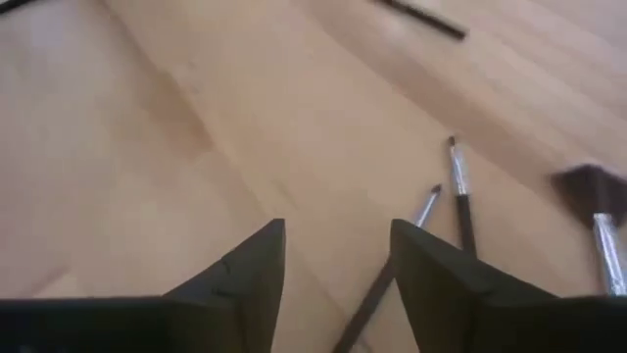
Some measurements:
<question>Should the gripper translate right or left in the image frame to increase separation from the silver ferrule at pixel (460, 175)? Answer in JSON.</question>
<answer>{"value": "left"}</answer>
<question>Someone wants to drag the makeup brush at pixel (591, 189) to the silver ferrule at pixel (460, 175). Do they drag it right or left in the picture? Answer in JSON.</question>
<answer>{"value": "left"}</answer>
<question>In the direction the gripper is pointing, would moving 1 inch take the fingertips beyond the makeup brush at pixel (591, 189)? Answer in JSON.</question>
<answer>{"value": false}</answer>
